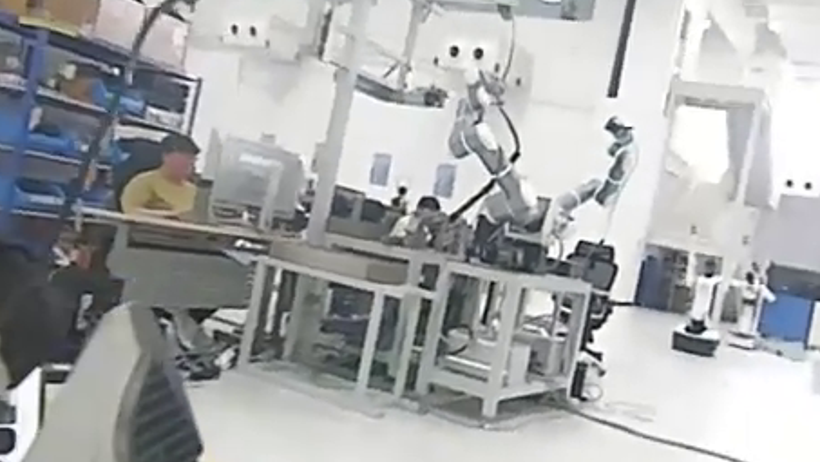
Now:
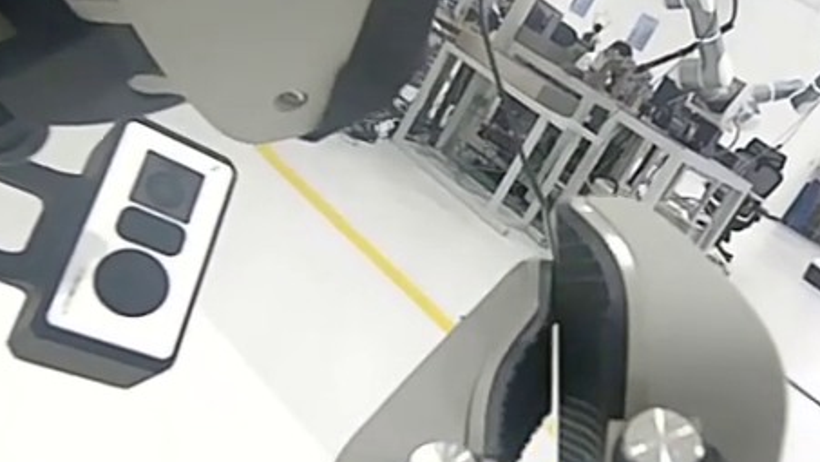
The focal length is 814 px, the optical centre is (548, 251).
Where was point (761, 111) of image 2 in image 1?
[573, 217]
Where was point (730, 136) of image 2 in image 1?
[556, 248]
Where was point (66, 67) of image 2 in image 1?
moved
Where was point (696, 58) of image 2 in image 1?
[498, 192]
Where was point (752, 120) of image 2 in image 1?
[569, 227]
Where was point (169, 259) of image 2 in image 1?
moved
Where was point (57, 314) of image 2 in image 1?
moved
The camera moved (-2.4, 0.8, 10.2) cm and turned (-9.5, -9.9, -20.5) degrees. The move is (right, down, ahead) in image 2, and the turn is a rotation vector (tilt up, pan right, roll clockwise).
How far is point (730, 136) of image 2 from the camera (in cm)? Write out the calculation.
In image 1: (556, 248)
Lens distortion: small
Without the rotation = (556, 248) rotated by (9.5, 9.9, 20.5) degrees = (722, 142)
Disparity in x = 722 − 730 = -8 px, too small to triangulate
Estimated depth ≈ 408.7 cm
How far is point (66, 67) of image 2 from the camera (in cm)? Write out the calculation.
In image 1: it moved, so can't triangulate
Estimated depth ≈ 12.2 cm
